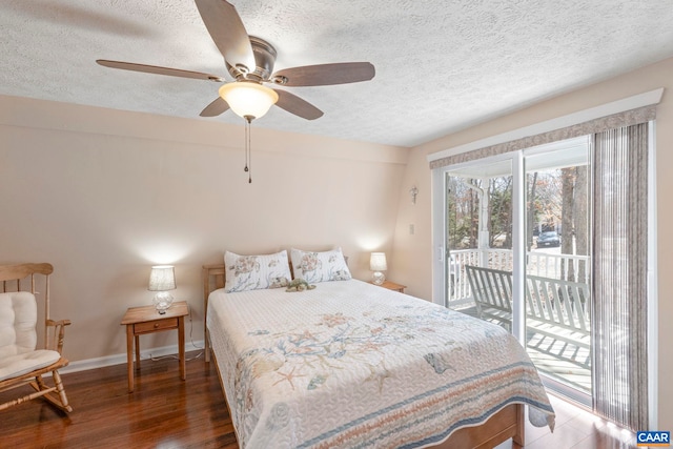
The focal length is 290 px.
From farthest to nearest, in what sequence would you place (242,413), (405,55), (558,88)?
(558,88), (405,55), (242,413)

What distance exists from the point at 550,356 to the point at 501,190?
66.0 inches

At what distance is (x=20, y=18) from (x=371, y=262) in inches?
142

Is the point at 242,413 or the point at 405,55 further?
the point at 405,55

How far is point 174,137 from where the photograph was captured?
288 centimetres

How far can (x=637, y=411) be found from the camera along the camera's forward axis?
1.91 m

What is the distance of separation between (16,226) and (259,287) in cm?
215

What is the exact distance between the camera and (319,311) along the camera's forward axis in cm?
227

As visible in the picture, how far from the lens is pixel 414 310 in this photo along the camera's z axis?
7.45ft

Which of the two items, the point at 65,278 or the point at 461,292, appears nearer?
the point at 65,278

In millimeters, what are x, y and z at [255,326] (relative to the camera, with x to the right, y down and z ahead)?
(-547, 684, 1948)

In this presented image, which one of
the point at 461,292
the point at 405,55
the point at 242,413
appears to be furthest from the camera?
the point at 461,292

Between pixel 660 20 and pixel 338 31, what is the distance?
65.1 inches

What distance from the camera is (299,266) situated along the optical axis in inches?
133

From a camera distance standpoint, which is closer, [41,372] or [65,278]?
[41,372]

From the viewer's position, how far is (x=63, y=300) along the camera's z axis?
2.71 m

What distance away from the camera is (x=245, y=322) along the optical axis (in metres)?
2.04

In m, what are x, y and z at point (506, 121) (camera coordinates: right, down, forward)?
(1.62, -0.98, 2.77)

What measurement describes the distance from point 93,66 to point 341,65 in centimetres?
173

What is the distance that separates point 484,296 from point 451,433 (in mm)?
1933

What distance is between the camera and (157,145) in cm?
288

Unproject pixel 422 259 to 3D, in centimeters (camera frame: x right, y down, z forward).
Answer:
(112, 45, 380)

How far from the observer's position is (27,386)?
8.14ft
